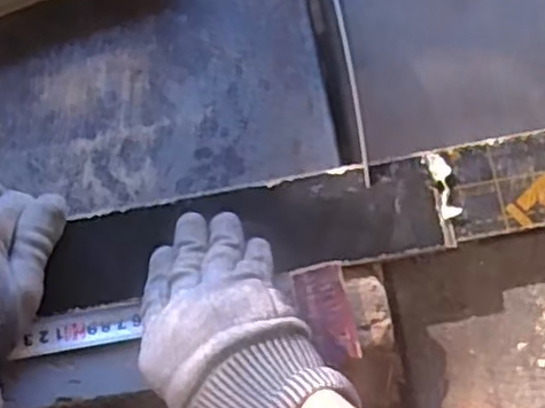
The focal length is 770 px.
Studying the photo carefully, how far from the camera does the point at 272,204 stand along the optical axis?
0.50 m

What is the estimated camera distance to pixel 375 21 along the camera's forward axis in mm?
577

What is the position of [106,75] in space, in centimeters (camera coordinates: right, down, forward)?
(-12.4, -9.6, 57.3)

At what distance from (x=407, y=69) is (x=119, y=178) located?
0.23 m

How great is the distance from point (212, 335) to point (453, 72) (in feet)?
0.96

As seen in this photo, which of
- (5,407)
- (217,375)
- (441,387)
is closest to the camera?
(217,375)

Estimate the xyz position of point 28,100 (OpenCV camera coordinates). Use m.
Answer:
(-0.182, -0.077, 0.571)

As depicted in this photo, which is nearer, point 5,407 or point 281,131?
point 5,407

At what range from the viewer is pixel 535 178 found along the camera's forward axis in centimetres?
51.8

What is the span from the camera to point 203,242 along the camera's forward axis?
47.5 centimetres

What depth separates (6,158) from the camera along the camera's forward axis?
564 mm

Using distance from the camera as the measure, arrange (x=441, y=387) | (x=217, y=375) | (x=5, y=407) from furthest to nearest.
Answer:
(x=441, y=387) > (x=5, y=407) > (x=217, y=375)

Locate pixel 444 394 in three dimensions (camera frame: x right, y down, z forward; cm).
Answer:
(11.9, 13.2, 53.1)

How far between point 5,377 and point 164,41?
10.49 inches

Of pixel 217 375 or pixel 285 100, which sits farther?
pixel 285 100

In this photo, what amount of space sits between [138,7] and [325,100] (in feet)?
0.52

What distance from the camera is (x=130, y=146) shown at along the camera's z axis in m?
0.56

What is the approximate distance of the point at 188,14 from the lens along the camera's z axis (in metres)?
0.58

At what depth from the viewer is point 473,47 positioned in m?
0.57

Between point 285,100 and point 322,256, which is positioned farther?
point 285,100

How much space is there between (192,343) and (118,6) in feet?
0.99

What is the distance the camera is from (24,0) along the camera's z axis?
1.842 ft

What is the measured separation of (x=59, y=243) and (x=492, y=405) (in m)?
0.31
